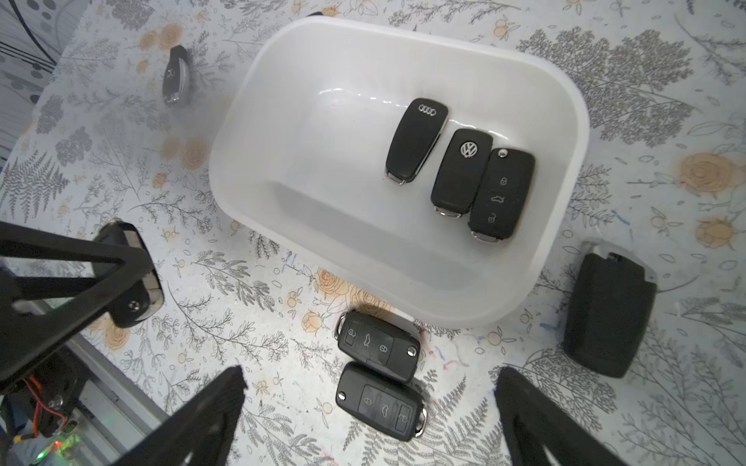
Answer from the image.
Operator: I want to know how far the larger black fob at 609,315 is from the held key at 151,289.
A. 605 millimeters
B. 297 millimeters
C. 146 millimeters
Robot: B. 297 millimeters
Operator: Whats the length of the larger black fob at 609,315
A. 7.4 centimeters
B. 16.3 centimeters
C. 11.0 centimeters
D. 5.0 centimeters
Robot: A. 7.4 centimeters
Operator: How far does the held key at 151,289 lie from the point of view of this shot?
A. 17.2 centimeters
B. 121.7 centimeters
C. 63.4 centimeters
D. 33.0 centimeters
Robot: A. 17.2 centimeters
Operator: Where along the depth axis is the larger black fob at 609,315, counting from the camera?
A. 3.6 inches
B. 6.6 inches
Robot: B. 6.6 inches
